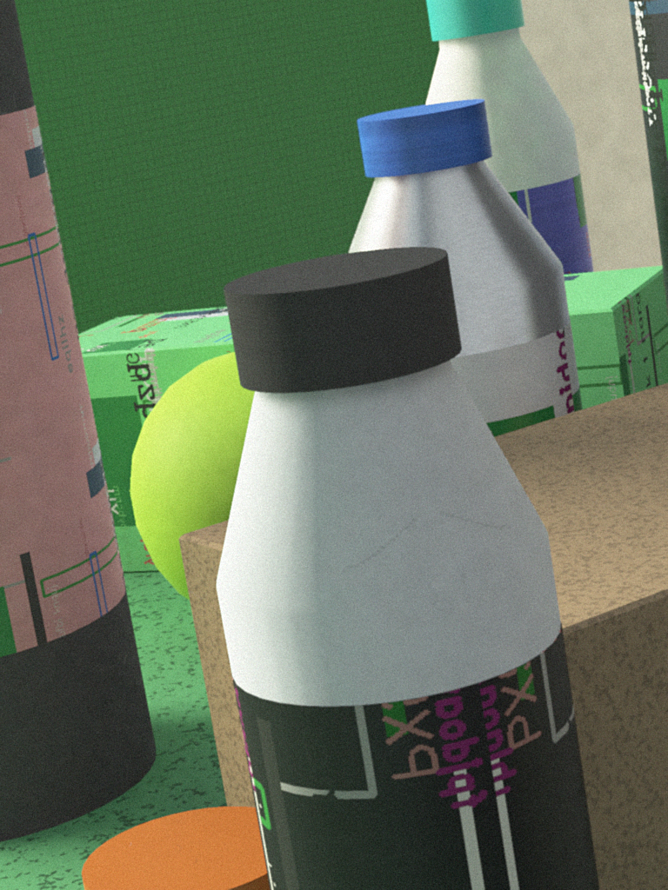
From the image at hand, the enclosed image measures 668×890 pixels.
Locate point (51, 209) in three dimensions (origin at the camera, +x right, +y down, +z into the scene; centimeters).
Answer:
(-6.1, -5.1, 46.3)

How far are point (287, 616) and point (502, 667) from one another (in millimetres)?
29

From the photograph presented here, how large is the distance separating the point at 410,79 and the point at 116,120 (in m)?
0.627

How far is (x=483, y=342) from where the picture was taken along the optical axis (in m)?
0.483

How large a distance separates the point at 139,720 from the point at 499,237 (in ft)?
0.448

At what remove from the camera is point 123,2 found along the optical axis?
3330 millimetres

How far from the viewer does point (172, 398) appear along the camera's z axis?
0.559 m

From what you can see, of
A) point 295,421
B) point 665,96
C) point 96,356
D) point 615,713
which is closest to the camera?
point 295,421

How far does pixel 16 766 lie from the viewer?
45.4 cm

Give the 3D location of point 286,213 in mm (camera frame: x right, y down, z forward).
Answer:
(-79, -386, 3568)

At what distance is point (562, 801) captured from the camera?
28.6 cm

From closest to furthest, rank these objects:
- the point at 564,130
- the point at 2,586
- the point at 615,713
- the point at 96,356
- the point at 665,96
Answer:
1. the point at 615,713
2. the point at 2,586
3. the point at 665,96
4. the point at 96,356
5. the point at 564,130

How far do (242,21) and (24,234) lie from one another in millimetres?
3103

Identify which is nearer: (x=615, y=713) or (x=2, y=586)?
(x=615, y=713)

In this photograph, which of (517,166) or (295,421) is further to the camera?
(517,166)

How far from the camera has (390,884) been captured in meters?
0.278

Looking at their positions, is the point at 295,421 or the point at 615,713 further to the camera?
the point at 615,713

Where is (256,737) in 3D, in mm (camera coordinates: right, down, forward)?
(-10, 39, 286)

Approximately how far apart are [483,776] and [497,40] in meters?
0.436

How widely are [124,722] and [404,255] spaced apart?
0.705 feet

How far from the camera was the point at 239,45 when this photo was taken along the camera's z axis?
3482 mm

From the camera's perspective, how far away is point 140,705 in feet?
1.585

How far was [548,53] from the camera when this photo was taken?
145.92 inches
